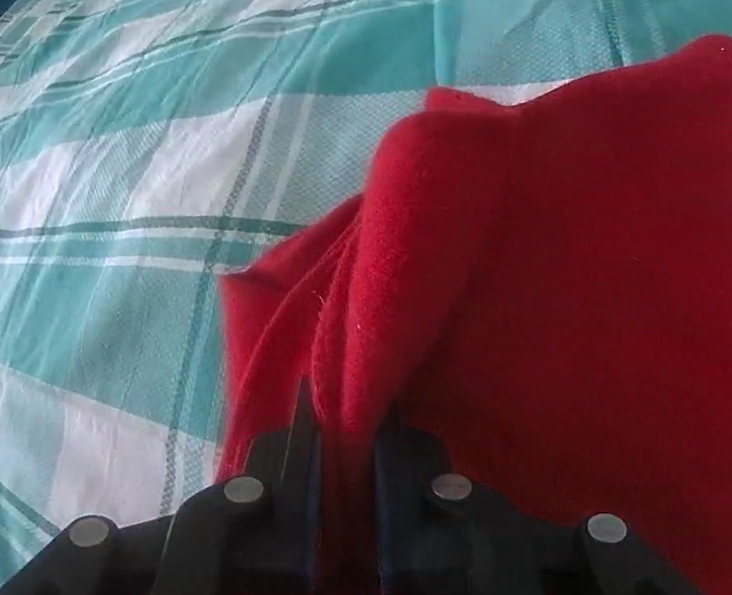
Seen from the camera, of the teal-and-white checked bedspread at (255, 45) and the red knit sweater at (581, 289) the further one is the teal-and-white checked bedspread.
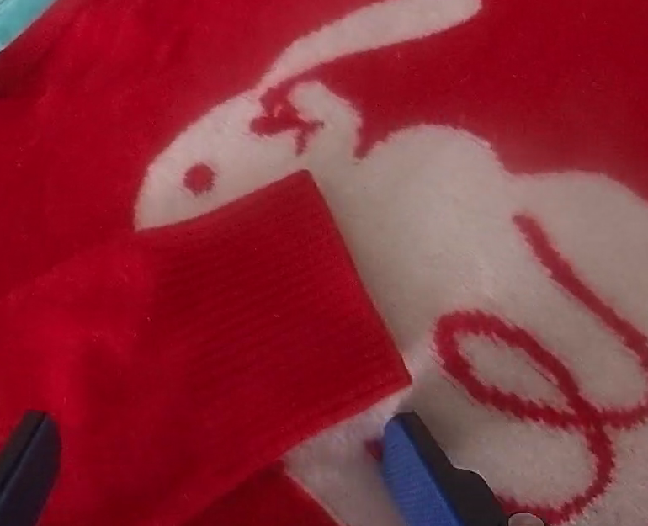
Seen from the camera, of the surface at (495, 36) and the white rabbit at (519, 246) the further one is the surface at (495, 36).
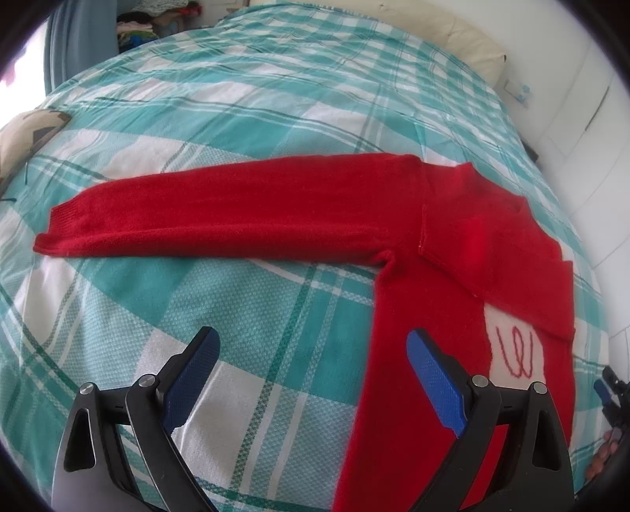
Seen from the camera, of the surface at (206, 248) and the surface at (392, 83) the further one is the surface at (392, 83).
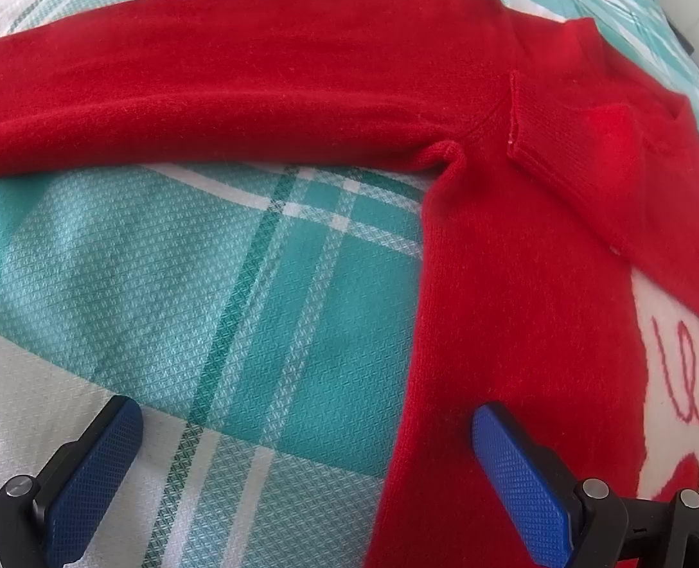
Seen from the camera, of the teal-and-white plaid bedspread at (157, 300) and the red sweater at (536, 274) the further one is the red sweater.
